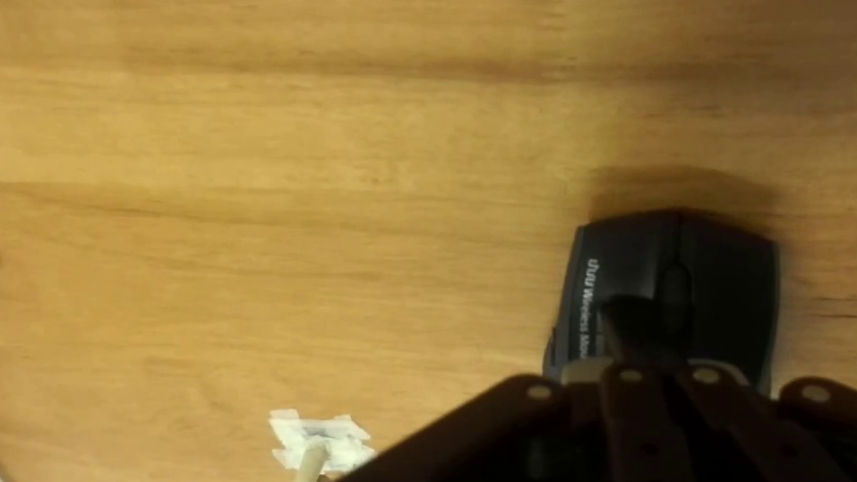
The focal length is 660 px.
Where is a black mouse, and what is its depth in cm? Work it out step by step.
Pixel: (734, 297)
Edge pixels: (561, 289), (779, 305)
Size in pixels = sqrt((779 - 561)^2 + (305 - 289)^2) = 219 px
Physical size: about 5.6 cm
Distance = focal length * physical size / size in pixels = 660 * 5.6 / 219 = 16.9 cm
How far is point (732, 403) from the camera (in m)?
0.117
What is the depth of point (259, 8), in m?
0.168
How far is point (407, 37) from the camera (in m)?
0.166
